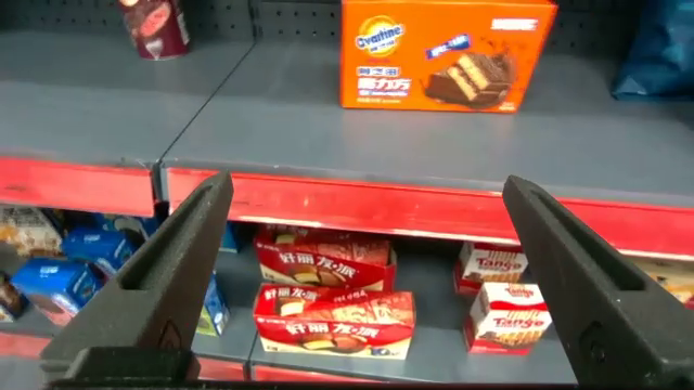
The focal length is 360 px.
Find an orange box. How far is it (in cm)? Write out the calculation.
Position in the image: (448, 54)
Endpoints: (341, 56), (538, 56)
Size in the image = 538 - 341 = 197 px
Physical size ≈ 17.8 cm
Distance from the camera = focal length × physical size / size in the image = 360 × 17.8 / 197 = 32.5 cm
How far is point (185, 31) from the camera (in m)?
0.476
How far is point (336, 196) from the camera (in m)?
0.291
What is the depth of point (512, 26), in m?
0.303
